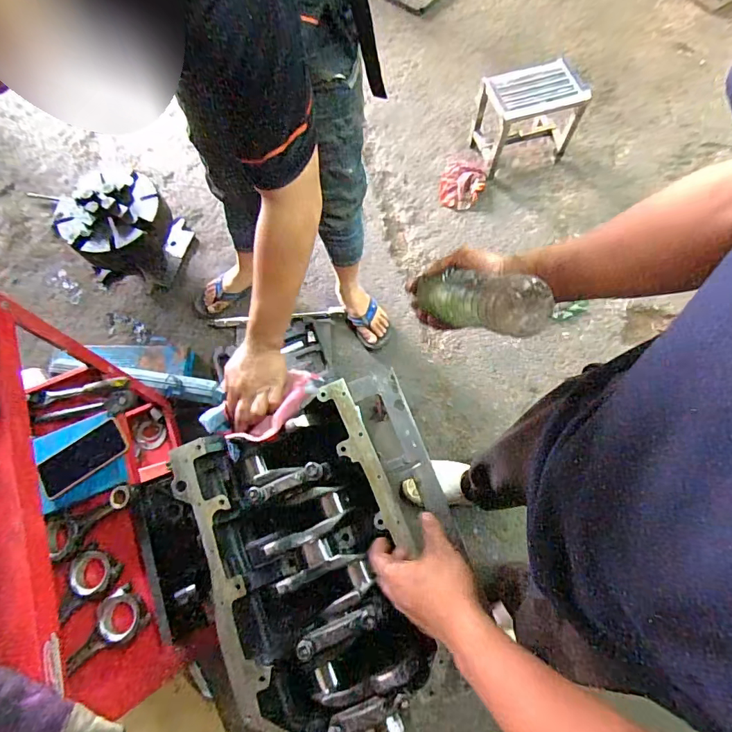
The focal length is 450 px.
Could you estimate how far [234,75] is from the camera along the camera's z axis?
723 mm

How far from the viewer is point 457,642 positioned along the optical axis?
1.206 feet

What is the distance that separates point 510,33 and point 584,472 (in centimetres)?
214.3

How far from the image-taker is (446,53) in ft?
6.091

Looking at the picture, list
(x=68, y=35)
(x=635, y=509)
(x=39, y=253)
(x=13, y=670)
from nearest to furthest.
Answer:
(x=635, y=509) < (x=13, y=670) < (x=68, y=35) < (x=39, y=253)

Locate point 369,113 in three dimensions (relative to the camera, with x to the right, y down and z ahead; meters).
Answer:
(0.012, -0.987, 1.738)

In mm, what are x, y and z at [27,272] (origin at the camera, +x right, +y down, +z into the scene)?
(-1133, -314, 1490)

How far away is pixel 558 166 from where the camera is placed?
1.620 meters

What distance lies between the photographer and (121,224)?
1.276m

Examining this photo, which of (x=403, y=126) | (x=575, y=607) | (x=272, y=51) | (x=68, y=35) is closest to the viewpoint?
(x=575, y=607)

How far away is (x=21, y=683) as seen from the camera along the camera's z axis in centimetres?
49.1

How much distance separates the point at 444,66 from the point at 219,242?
1.202m

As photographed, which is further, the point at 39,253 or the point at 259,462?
the point at 39,253

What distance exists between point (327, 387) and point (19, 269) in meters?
1.407

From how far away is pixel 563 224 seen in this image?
1.529m

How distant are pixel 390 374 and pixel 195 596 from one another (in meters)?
0.596

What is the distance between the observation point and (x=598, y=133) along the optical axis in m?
1.678

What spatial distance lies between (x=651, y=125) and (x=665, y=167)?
22.8 centimetres

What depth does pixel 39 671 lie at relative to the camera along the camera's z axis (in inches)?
20.02

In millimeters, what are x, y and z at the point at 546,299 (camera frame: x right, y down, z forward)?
(169, -62, 417)

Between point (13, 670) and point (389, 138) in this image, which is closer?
point (13, 670)

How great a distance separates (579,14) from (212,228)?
71.30 inches

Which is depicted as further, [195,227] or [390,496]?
[195,227]
